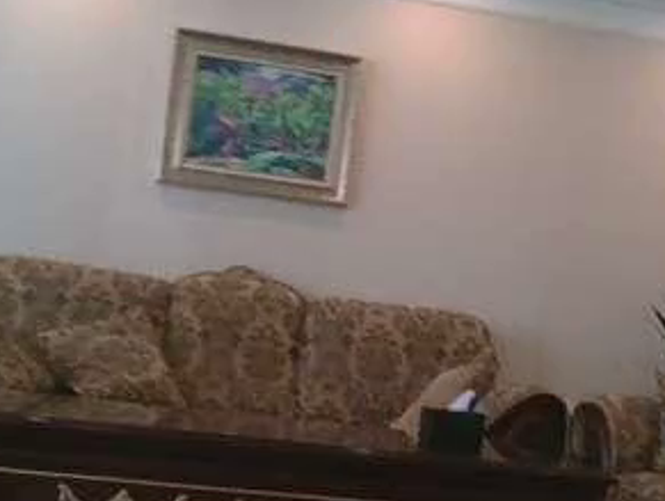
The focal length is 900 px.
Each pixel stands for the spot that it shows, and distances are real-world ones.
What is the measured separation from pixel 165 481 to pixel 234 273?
6.336ft

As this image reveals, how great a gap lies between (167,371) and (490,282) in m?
1.405

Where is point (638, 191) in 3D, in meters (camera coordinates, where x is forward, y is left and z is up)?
(3.892, -1.329, 0.253)

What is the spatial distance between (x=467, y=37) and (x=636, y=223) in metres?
1.073

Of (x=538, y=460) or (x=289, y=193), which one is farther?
(x=289, y=193)

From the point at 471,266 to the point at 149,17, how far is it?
1650mm

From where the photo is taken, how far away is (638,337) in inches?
149.61

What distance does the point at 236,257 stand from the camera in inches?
143.62

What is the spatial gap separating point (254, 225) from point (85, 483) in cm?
216.8

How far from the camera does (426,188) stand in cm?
377.9

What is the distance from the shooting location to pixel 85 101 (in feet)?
11.998

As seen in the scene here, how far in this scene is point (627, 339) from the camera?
149.26 inches

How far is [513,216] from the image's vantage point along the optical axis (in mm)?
3809

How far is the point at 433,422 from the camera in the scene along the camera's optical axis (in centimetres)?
183.9

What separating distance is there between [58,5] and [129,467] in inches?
102.64

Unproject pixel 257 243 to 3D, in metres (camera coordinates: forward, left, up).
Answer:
(3.666, 0.303, 0.021)

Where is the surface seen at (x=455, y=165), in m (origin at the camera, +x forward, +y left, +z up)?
(3.808, -0.520, 0.347)

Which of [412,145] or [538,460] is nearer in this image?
[538,460]

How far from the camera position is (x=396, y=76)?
12.559 feet

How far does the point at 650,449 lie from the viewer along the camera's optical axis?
8.077 feet
